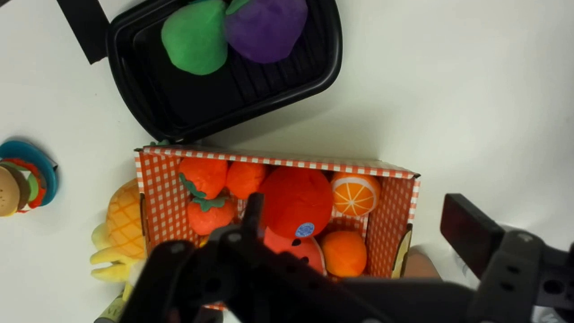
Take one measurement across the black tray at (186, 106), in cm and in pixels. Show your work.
Physical size ~ 25.5 cm
Opposite edges: (111, 71), (339, 71)
Size in the image = 339 - 111 = 228 px
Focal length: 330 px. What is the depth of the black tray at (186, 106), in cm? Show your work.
Depth = focal length * physical size / size in the image = 330 * 25.5 / 228 = 36.9 cm
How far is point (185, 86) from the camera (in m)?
0.394
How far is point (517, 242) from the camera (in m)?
0.111
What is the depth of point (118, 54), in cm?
36.6
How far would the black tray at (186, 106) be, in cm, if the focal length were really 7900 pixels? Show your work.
Depth = focal length * physical size / size in the image = 7900 * 25.5 / 228 = 883.6 cm
